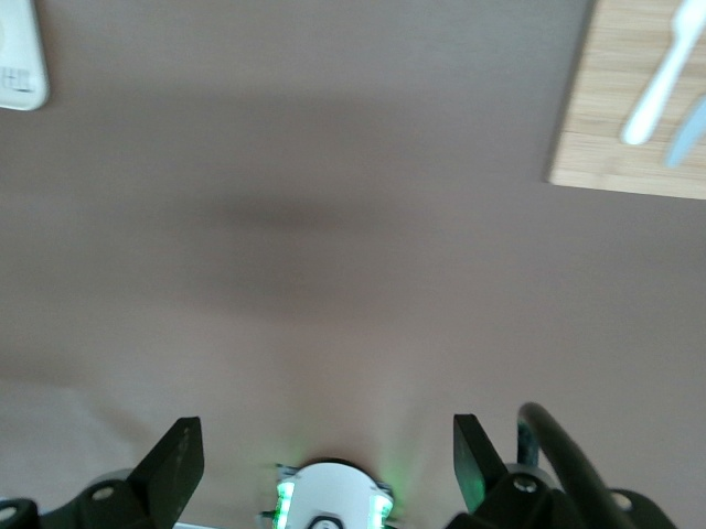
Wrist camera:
> How much should the hand move in the plane at right angles to the fingers to point right at the wooden cutting board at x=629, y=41? No need to be exact.
right by 267 mm / up by 240 mm
> please estimate depth for the wooden cutting board
No need to be exact.
about 392 mm
